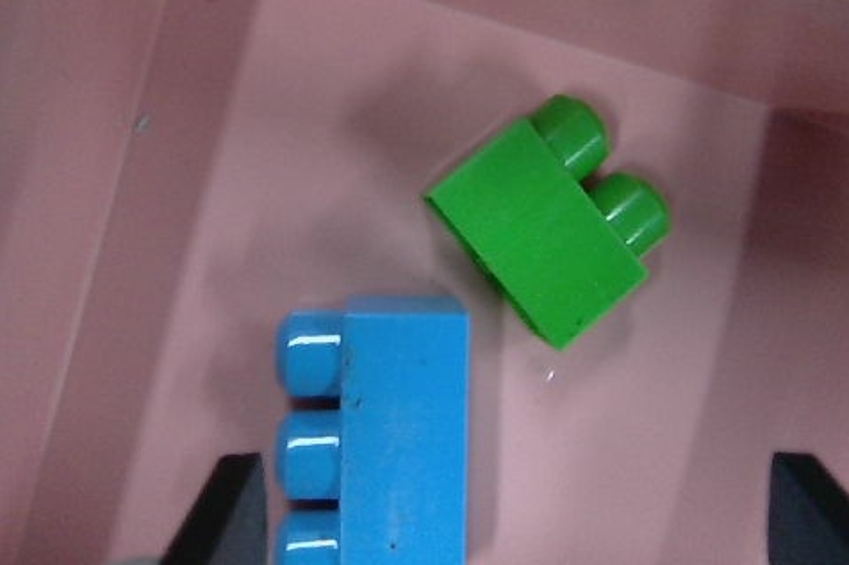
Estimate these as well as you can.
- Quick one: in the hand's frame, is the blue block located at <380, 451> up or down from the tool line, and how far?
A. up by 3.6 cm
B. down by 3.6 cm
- B
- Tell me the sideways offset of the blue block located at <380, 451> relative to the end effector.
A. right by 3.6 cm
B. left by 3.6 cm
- B
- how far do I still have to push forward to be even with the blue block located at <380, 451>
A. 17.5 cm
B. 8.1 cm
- B
